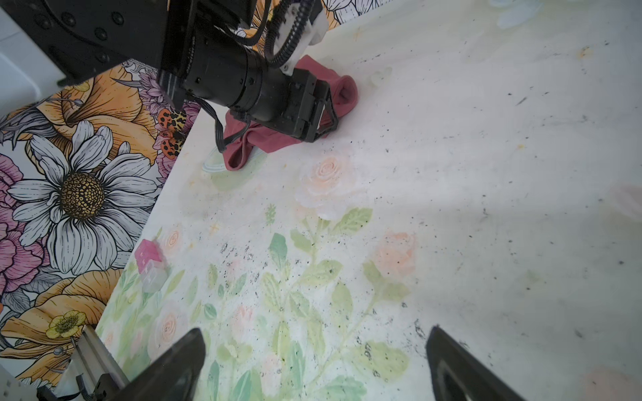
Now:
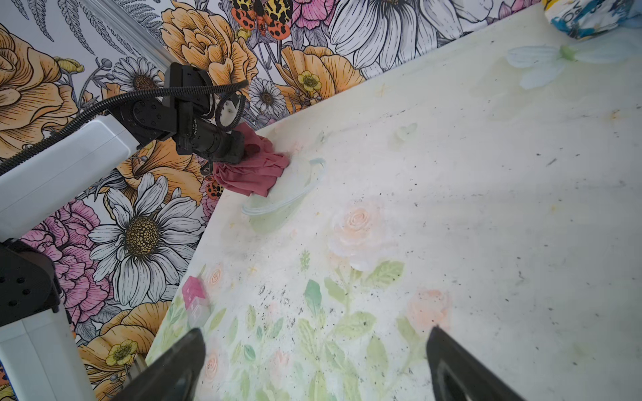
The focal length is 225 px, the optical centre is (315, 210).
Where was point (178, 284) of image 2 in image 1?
[131, 250]
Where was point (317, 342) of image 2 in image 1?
[281, 294]
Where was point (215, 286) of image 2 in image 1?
[173, 249]
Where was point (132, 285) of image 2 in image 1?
[73, 251]
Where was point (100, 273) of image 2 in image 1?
[30, 237]
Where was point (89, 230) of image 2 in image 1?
[9, 184]
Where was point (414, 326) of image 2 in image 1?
[379, 269]
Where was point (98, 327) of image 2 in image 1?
[33, 297]
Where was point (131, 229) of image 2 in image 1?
[67, 186]
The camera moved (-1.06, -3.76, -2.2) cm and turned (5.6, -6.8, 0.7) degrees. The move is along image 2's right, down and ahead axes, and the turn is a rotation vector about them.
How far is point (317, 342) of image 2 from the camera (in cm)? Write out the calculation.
In image 1: (281, 294)
Lens distortion: small, but non-square pixels can throw off triangulation
Depth by eye ≈ 30.5 cm
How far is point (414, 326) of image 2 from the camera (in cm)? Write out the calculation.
In image 1: (379, 269)
Lens distortion: small, but non-square pixels can throw off triangulation
Depth by eye ≈ 24.4 cm
